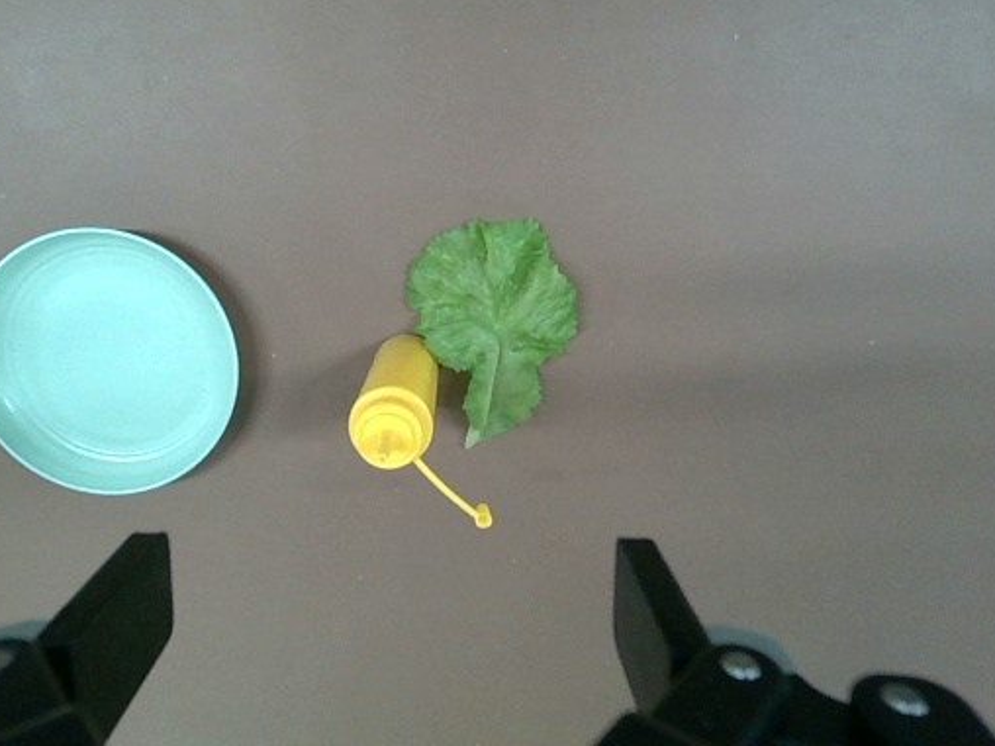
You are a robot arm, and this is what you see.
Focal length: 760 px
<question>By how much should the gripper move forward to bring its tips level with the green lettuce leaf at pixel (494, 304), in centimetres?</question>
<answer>approx. 37.8 centimetres</answer>
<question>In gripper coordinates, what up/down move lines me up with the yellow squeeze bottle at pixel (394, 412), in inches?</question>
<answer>1.6 inches down</answer>
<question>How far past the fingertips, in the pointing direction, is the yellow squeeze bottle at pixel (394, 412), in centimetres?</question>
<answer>approx. 24.7 centimetres</answer>
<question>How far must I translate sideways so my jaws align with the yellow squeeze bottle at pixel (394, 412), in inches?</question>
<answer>0.7 inches left</answer>
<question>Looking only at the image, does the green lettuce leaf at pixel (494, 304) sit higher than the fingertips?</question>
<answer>yes</answer>
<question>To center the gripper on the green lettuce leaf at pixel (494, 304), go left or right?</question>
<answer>right</answer>
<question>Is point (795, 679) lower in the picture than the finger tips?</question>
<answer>yes</answer>
